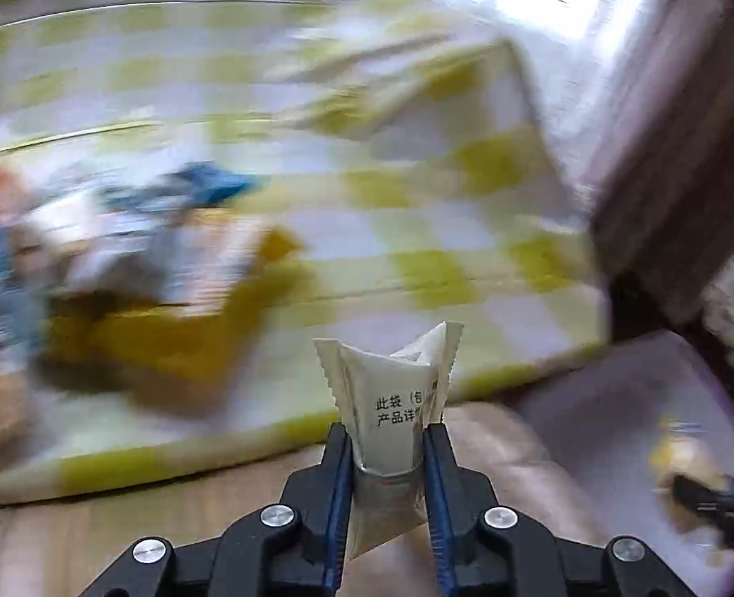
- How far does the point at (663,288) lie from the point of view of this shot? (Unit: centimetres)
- It's roughly 136.4 centimetres from the lens.
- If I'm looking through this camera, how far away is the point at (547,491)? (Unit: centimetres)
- About 18.4 centimetres from the camera.
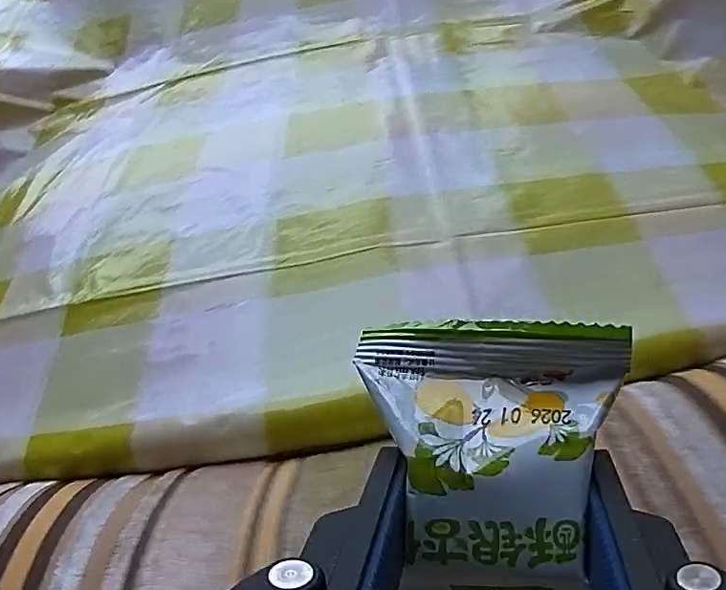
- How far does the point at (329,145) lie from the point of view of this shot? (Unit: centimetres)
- It's roughly 33.8 centimetres from the lens.
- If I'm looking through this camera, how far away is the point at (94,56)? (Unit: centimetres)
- About 48.1 centimetres from the camera.
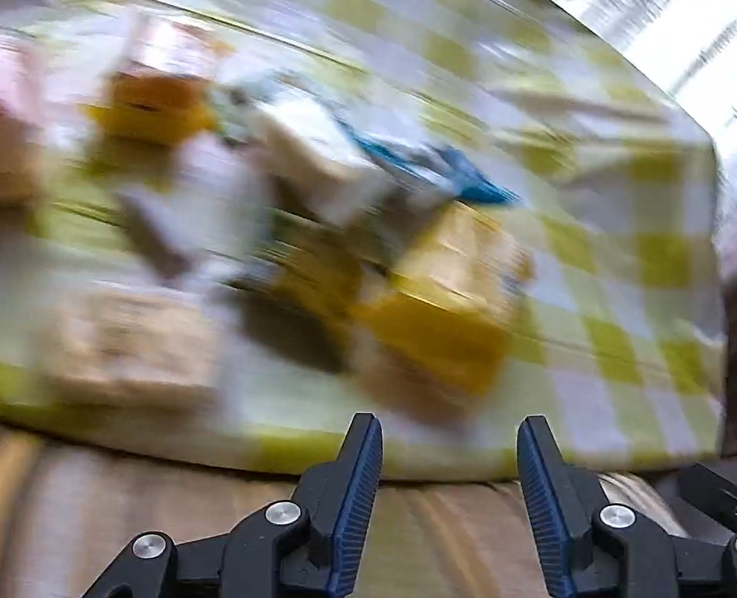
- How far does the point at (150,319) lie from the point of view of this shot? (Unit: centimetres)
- It's roughly 14.5 centimetres from the lens.
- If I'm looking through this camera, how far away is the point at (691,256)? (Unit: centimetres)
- About 37.3 centimetres from the camera.
